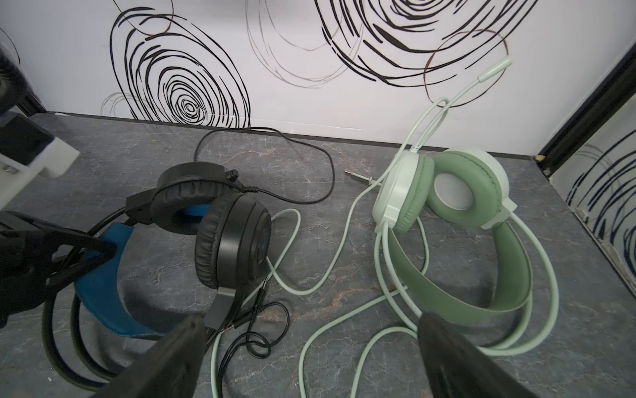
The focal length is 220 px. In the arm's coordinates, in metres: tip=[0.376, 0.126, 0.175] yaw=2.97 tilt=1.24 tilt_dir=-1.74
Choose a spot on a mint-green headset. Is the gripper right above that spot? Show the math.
Mint-green headset: pixel (447, 192)
Spot straight below the gripper: (312, 382)
Offset right in the picture ≈ 0.192 m
Offset up in the picture ≈ 0.187 m
Picture right, in the arm's axes = (cos(yaw), sin(yaw)) = (cos(2.97), sin(2.97)) = (-0.985, 0.171)
Picture up, in the arm's axes = (-sin(yaw), cos(yaw)) = (-0.171, -0.985)
Move = offset right * picture right + offset up * picture up = 0.192 * (-0.985, 0.171) + 0.187 * (-0.171, -0.985) = (-0.221, -0.151) m
New position = tip + move = (0.376, 0.126) + (-0.221, -0.151) = (0.155, -0.025) m
Distance to move = sqrt((-0.221)^2 + (-0.151)^2) = 0.268 m
Lined up (within 0.02 m)? 0.268 >= 0.02, so no
